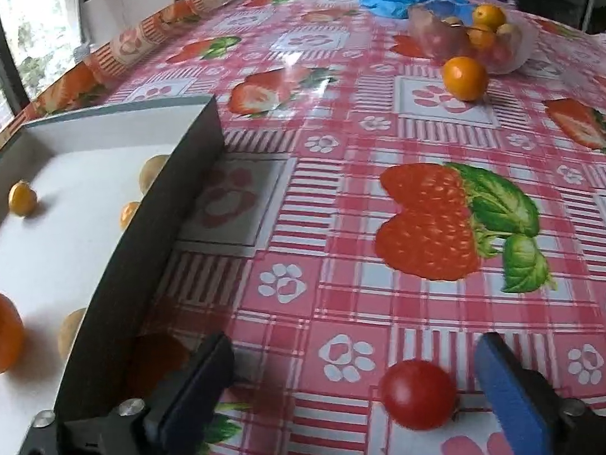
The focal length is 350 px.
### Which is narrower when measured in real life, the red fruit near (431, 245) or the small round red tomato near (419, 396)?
The small round red tomato.

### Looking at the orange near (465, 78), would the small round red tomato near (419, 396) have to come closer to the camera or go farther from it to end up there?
Farther.

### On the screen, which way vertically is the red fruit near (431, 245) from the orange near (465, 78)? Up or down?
Down.

